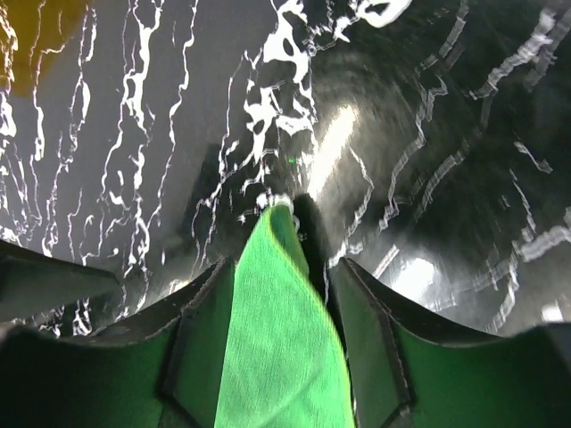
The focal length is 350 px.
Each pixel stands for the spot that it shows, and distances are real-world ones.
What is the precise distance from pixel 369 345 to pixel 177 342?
50 millimetres

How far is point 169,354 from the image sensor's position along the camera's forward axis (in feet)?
0.23

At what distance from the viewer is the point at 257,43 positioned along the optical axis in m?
0.18

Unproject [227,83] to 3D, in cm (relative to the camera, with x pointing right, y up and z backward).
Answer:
(-3.5, 7.5, -19.5)

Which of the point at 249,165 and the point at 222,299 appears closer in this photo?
the point at 222,299

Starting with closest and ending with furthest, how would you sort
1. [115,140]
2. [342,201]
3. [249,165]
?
[342,201] → [249,165] → [115,140]

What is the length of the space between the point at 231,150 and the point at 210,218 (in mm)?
50

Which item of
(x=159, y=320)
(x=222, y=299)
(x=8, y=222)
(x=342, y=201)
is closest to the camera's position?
(x=159, y=320)

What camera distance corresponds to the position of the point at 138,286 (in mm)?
291

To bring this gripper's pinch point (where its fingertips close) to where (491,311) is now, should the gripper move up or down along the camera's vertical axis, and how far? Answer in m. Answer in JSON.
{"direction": "down", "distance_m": 0.023}

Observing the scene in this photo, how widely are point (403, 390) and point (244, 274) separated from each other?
13.7 cm

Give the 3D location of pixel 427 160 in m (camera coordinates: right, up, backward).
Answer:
(0.061, 0.025, -0.153)

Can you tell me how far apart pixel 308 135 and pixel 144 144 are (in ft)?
0.42

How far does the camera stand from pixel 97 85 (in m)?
0.25

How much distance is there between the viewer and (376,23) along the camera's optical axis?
5.88 inches

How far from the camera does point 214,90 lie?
200 millimetres

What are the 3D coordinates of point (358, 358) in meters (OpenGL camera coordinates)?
(0.022, -0.044, -0.109)

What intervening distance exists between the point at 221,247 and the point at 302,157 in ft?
0.28

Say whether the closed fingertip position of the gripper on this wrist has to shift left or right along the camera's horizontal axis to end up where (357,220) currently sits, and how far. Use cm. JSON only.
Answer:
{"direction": "right", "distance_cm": 3.6}

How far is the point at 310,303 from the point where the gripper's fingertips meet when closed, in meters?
0.05

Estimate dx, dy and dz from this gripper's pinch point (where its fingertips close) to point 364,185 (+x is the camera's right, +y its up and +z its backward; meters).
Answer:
(0.039, 0.035, -0.021)

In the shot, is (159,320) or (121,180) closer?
(159,320)

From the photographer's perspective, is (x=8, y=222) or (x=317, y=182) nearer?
(x=317, y=182)

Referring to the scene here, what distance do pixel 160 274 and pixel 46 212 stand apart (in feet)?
0.52

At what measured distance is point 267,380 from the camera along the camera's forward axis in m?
0.21

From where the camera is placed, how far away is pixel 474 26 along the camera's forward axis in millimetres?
133

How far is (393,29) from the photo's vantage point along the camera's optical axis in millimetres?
147
